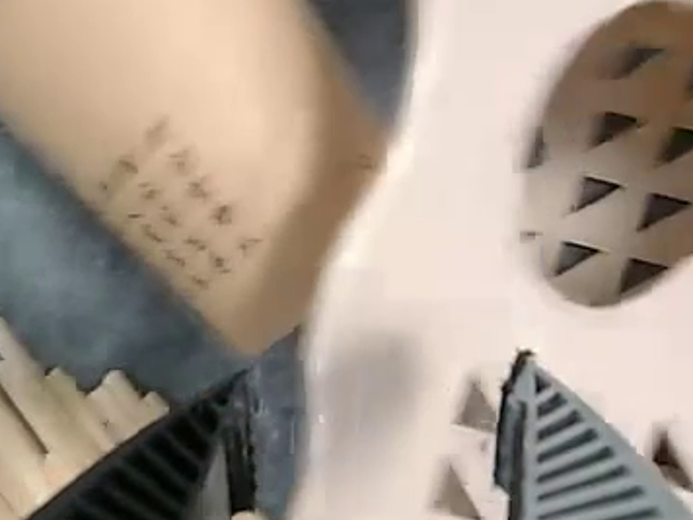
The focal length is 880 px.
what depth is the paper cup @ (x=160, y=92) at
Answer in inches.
6.4
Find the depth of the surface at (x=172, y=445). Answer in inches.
4.5
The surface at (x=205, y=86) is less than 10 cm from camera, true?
No
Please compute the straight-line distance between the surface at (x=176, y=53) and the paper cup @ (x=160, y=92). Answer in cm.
0.8
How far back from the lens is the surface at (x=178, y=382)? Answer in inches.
9.2
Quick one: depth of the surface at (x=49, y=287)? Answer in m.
0.236
